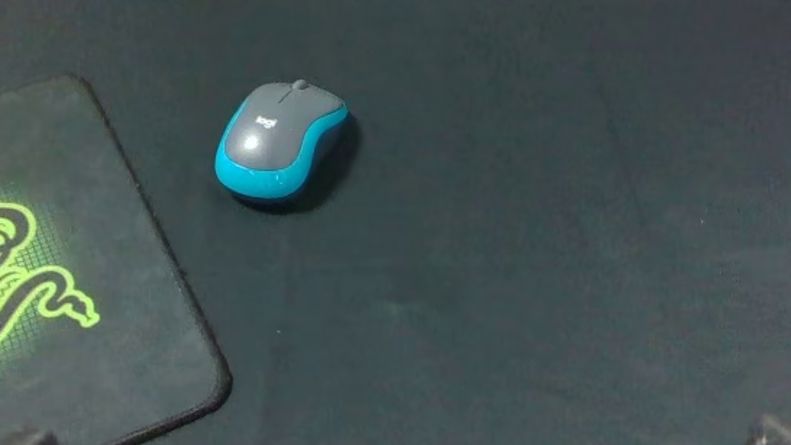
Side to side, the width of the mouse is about six centimetres.
